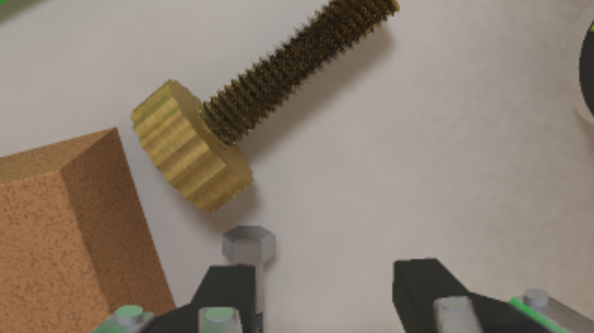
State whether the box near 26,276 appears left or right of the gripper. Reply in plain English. With the gripper as reference, the box near 26,276 sits to the left.
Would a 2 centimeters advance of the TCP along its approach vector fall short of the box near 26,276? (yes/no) Yes.
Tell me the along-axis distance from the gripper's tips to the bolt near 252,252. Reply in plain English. The forward distance from the fingertips along the approach axis to the bolt near 252,252 is 10.5 centimeters.
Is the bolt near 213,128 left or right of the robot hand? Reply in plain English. To center on the bolt near 213,128, the arm must translate left.
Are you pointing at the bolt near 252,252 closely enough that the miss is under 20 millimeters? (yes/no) No.
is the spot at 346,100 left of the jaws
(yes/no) No.
